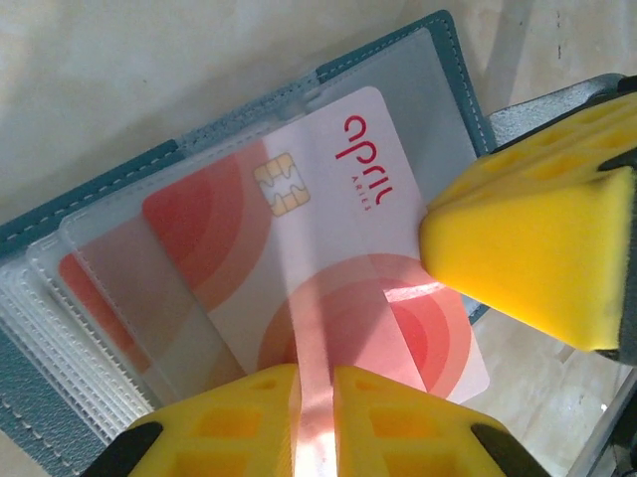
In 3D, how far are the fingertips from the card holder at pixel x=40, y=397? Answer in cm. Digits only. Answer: 5.7
